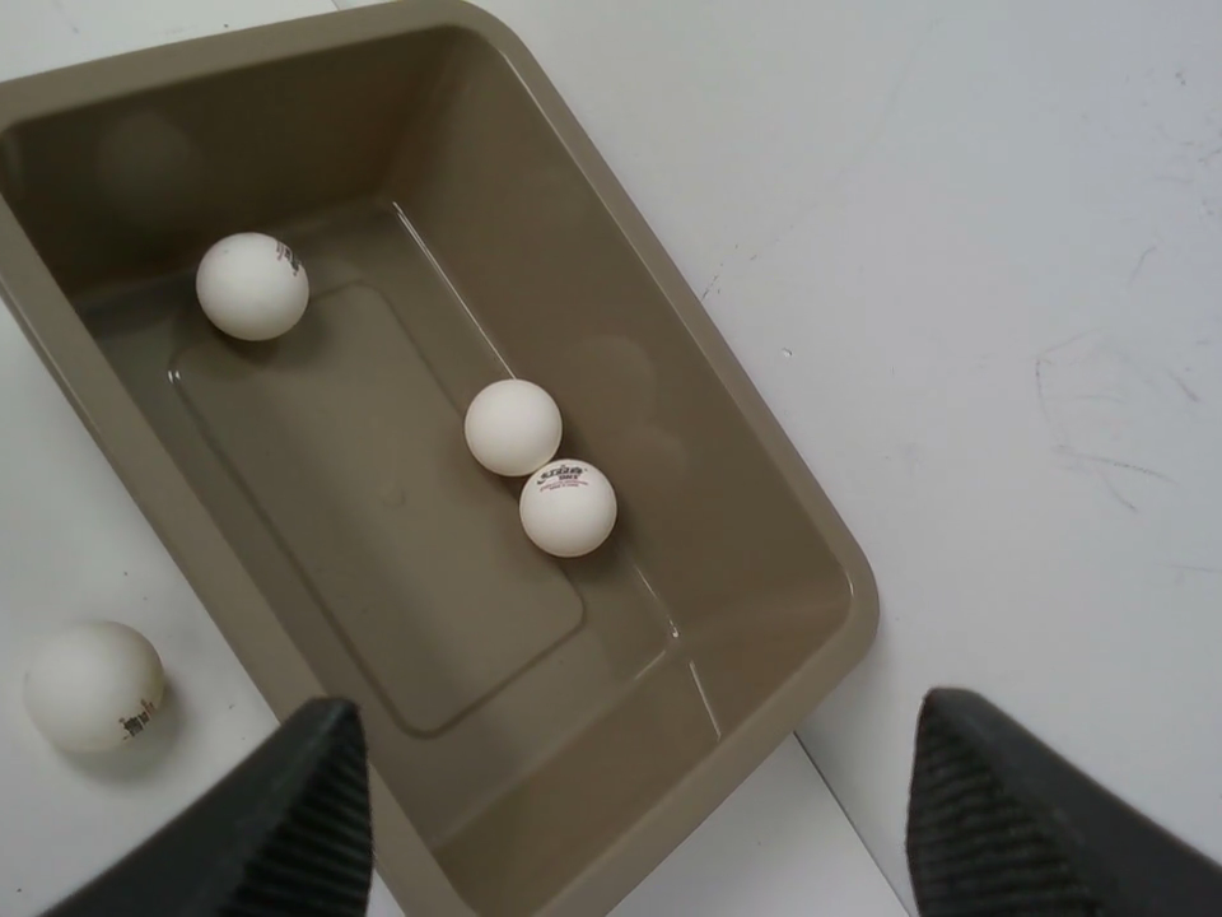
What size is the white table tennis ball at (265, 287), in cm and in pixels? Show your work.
True span ≈ 4.0 cm
Endpoints: (196, 287), (308, 287)
Span in pixels = 308 - 196 = 112 px
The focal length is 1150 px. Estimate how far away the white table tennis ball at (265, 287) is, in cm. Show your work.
Distance from the camera = focal length * true span / span in pixels = 1150 * 4.0 / 112 = 41.1 cm
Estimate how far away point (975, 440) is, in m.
0.41
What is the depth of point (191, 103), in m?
0.39
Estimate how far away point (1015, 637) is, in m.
0.43
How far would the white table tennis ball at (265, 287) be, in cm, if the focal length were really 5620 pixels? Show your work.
Distance from the camera = focal length * true span / span in pixels = 5620 * 4.0 / 112 = 200.7 cm
